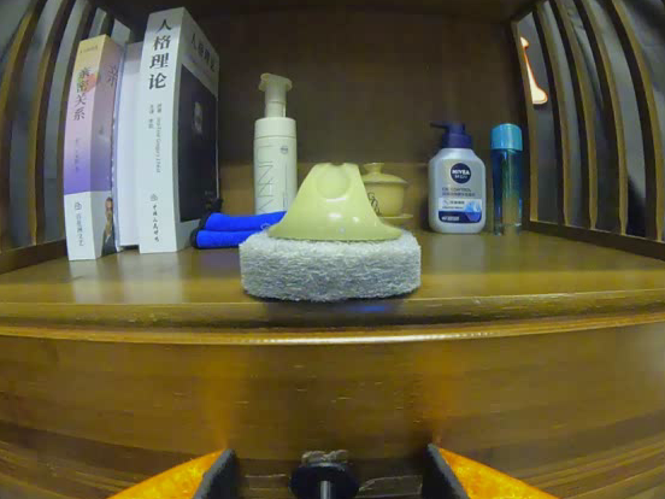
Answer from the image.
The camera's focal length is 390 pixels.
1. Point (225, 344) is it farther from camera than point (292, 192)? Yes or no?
No
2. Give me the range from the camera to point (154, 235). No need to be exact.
Its depth is about 31 cm.
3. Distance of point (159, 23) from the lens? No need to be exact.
It's roughly 28 cm from the lens.
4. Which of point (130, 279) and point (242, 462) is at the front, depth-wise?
Point (242, 462) is the nearer one.
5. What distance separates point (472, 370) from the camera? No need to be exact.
Depth: 13 cm.
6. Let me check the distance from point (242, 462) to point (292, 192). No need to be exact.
Straight line: 31 cm.
